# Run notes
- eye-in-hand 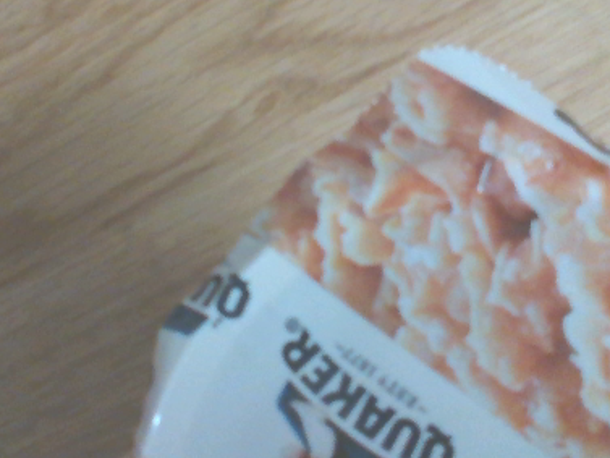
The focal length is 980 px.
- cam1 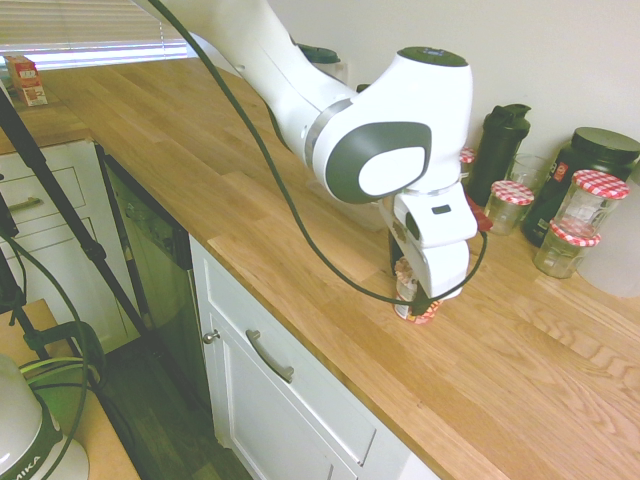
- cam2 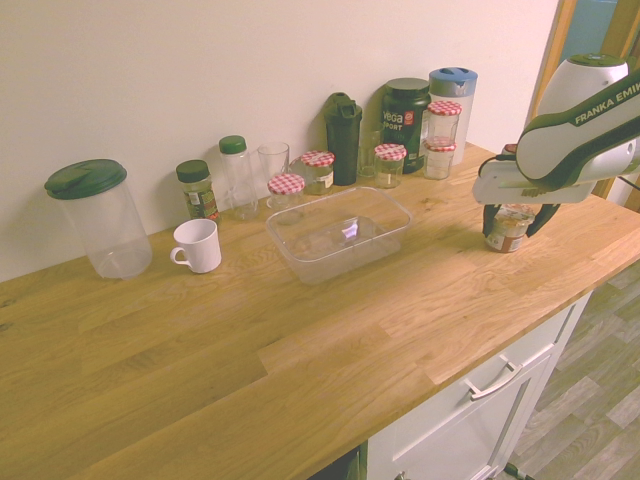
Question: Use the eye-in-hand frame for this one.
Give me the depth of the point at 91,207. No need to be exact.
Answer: ~8 inches

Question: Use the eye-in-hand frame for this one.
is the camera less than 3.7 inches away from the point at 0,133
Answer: nope

